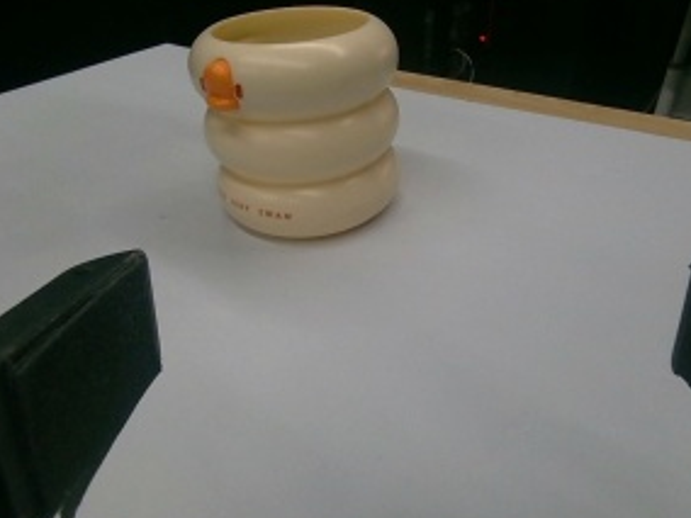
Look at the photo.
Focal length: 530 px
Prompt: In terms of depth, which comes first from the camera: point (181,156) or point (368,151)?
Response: Point (368,151).

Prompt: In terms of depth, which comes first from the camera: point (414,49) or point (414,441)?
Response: Point (414,441).

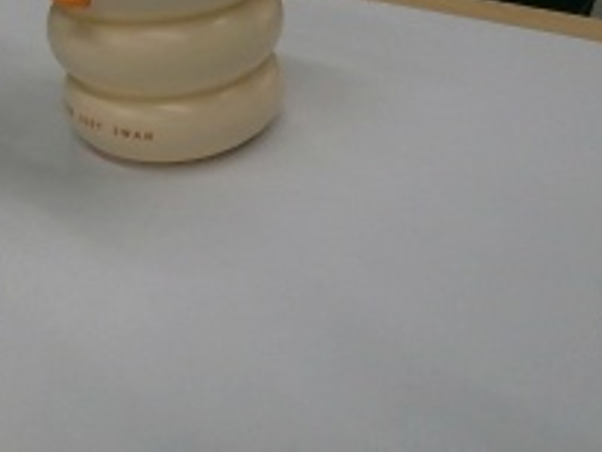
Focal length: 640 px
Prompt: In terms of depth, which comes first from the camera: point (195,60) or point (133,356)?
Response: Point (133,356).

